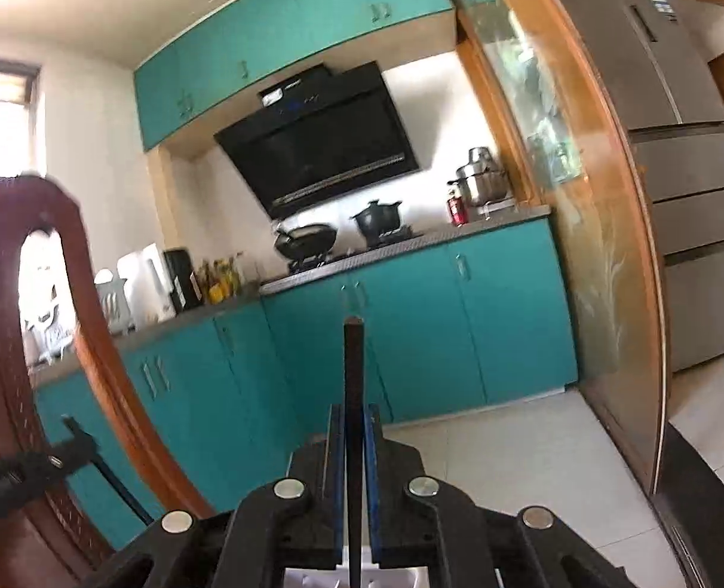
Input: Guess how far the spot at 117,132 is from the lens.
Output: 152 centimeters
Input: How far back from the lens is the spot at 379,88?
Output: 152 centimeters
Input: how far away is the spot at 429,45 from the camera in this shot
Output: 162 centimeters
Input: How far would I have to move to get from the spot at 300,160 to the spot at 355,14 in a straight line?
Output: 82 centimeters
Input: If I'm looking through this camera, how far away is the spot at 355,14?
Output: 138 centimeters
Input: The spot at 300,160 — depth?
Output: 180 centimeters
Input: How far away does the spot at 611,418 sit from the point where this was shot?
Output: 99 centimeters
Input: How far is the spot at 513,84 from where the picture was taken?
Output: 119 centimeters
